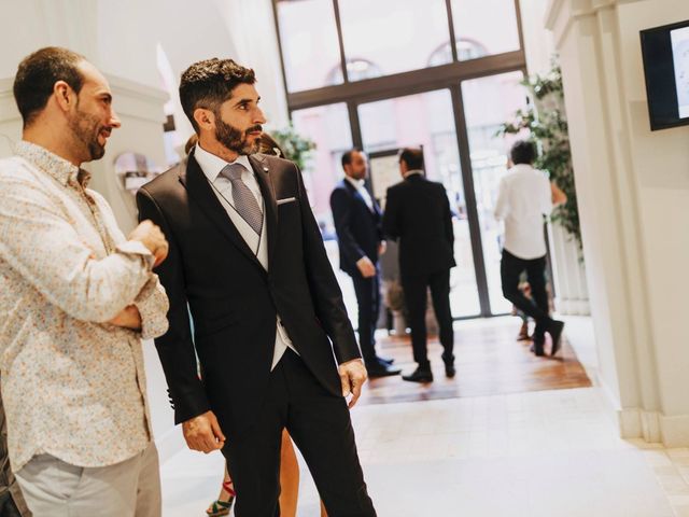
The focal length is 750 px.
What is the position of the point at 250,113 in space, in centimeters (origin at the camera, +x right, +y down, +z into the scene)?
(-24, -37, 194)

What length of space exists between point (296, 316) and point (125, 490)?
0.60 m

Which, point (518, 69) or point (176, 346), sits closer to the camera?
point (176, 346)

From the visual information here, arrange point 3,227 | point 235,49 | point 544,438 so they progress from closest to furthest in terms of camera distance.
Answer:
point 3,227
point 544,438
point 235,49

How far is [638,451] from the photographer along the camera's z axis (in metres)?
3.53

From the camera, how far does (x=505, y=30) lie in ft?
25.1

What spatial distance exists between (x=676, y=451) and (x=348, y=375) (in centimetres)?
220

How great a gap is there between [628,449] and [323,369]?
2.24 metres

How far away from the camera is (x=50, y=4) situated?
4.06 metres

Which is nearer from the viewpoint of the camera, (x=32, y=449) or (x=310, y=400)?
(x=32, y=449)

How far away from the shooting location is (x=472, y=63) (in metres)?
7.71

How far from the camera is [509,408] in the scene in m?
4.55

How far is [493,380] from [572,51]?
2409mm

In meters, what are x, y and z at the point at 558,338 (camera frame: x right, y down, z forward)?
(1.63, 0.61, 5.74)

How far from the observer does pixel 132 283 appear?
1440 mm

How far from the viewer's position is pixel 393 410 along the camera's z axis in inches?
191

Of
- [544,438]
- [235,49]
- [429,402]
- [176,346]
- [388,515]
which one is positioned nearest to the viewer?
[176,346]

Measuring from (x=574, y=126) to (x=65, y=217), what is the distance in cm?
320

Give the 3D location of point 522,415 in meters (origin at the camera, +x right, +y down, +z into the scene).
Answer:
(1.04, 0.91, 4.38)

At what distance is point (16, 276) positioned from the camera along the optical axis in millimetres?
1496

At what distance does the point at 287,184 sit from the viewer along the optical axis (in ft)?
6.69

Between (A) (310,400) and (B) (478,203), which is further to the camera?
(B) (478,203)

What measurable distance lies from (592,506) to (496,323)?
15.0ft
